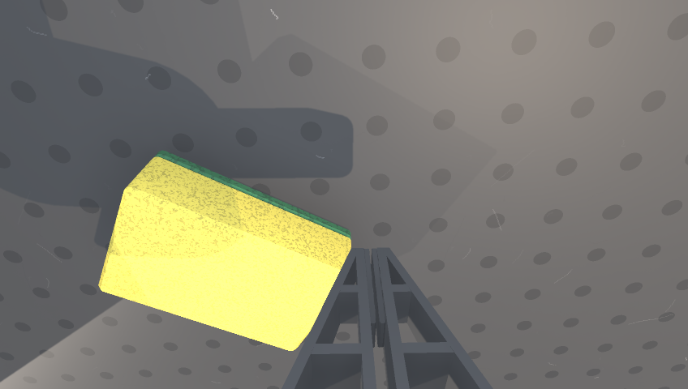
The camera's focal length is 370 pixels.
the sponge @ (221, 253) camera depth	181 mm
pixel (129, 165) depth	198 mm
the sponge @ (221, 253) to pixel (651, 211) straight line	238 mm
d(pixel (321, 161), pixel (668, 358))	319 mm
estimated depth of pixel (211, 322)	209 mm
